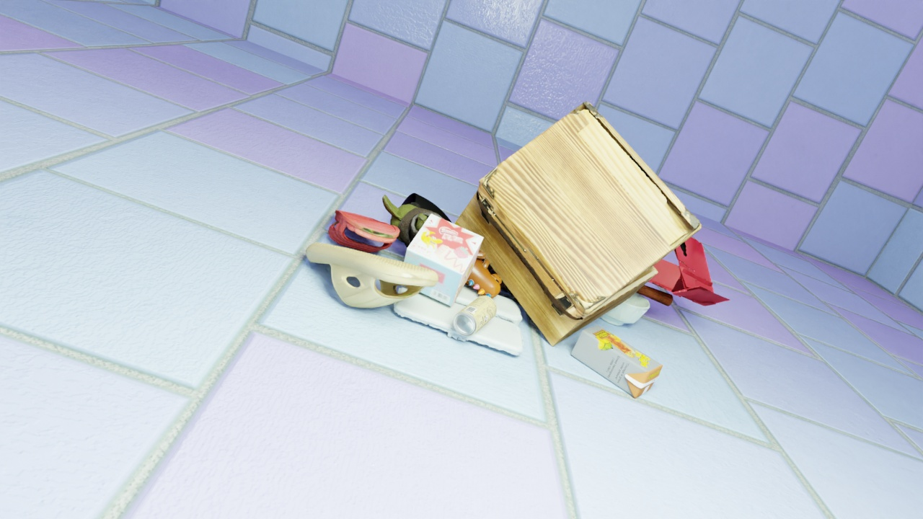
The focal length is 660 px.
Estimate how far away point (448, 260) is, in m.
0.970
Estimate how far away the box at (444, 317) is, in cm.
104.2
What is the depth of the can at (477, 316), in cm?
96.4
